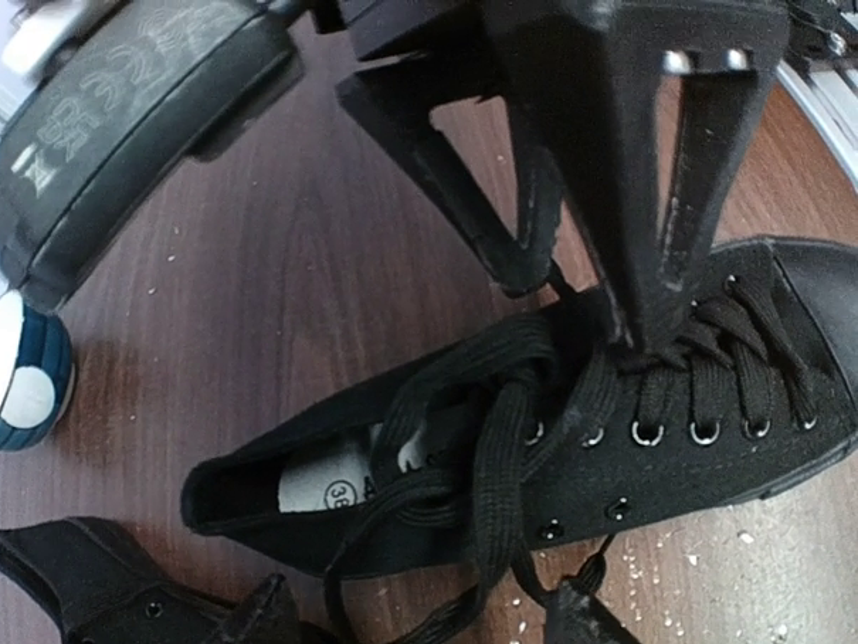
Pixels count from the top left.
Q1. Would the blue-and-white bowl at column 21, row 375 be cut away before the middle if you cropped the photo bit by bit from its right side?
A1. no

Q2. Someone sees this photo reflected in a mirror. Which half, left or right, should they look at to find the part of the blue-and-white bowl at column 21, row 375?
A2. right

